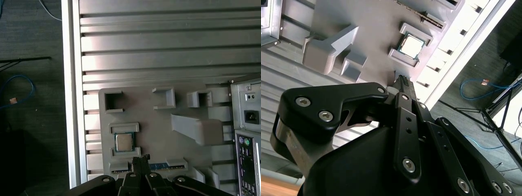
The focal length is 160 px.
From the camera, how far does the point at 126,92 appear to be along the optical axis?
324mm

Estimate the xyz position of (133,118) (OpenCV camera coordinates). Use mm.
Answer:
(6, 37, 323)

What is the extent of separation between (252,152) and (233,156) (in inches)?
2.21

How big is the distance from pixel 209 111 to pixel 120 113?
184mm

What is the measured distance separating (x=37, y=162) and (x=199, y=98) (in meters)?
1.254

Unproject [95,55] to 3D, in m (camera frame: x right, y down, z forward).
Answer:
(-0.071, -0.092, 0.333)

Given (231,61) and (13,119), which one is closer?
(231,61)

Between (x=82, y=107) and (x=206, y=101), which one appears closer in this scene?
(x=206, y=101)

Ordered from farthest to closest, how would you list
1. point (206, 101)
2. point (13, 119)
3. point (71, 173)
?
point (13, 119) → point (71, 173) → point (206, 101)

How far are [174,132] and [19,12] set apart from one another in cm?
147.9

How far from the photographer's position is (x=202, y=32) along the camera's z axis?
33.8 centimetres

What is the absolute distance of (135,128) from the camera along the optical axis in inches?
12.27

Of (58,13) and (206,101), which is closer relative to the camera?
(206,101)

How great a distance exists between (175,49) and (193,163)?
236 mm

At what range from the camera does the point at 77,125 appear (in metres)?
0.331

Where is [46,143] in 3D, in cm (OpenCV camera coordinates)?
(-60.5, 31.4, 116.5)

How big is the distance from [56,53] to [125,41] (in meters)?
1.045

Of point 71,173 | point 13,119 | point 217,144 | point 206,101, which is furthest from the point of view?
point 13,119

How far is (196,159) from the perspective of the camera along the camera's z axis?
323 mm

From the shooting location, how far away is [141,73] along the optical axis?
33.4 cm

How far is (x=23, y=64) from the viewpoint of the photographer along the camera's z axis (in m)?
1.201

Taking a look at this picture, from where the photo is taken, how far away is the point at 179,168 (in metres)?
0.298

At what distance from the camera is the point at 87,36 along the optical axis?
0.337 meters
